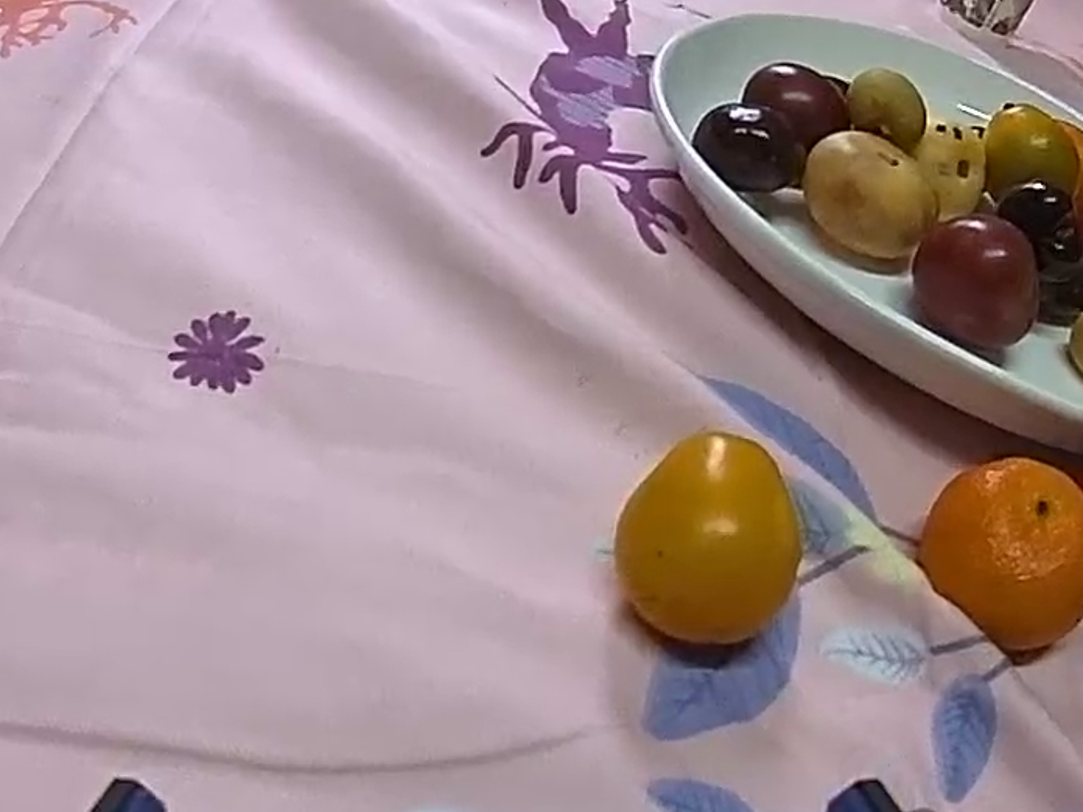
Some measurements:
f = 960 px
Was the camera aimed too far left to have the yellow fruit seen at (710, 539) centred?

Yes.

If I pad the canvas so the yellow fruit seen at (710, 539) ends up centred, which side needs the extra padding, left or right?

Right.

